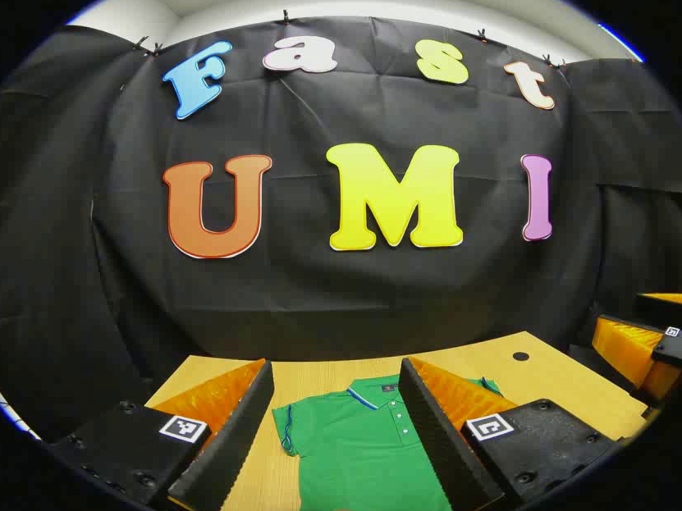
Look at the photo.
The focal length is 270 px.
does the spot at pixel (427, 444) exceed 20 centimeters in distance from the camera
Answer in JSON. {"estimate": false}
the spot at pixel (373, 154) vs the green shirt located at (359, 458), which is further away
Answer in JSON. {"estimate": "spot at pixel (373, 154)"}
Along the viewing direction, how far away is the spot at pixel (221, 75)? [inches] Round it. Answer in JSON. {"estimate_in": 21}
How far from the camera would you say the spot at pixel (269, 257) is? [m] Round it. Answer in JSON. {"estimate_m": 0.61}
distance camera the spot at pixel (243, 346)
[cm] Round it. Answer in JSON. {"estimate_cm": 64}
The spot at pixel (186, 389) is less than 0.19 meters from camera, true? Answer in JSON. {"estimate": false}
